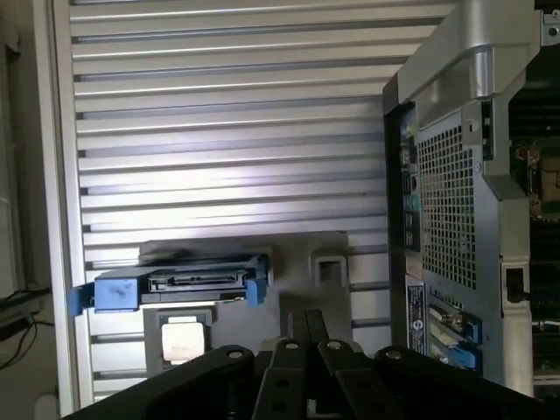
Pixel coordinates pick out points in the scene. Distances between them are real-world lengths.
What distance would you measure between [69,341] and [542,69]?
53.6 cm

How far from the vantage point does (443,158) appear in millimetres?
259

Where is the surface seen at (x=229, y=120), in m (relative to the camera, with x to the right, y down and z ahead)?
(-0.052, -0.098, 0.361)

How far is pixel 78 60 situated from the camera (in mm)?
364

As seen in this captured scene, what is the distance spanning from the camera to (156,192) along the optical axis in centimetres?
36.3

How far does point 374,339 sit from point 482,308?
0.555ft

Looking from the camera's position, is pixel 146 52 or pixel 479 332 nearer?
pixel 479 332

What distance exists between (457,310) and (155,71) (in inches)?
14.18

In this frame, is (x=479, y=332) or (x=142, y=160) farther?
(x=142, y=160)

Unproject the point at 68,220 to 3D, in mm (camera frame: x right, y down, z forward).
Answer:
(-225, 6, 364)

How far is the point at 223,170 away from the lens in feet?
1.188

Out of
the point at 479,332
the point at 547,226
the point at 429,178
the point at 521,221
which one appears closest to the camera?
the point at 521,221

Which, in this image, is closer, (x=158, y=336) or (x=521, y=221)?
(x=521, y=221)

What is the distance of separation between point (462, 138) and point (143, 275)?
221 mm

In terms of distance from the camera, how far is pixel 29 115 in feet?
3.882

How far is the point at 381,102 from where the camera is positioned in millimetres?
360

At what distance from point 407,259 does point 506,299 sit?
142 millimetres

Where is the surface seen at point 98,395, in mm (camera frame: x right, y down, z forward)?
(-195, 196, 366)

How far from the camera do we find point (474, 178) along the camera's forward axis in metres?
0.218

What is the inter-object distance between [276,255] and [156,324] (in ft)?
0.471

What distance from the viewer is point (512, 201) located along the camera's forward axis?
0.195 m

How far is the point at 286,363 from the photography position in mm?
95

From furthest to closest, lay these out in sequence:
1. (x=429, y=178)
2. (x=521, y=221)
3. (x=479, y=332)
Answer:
(x=429, y=178)
(x=479, y=332)
(x=521, y=221)
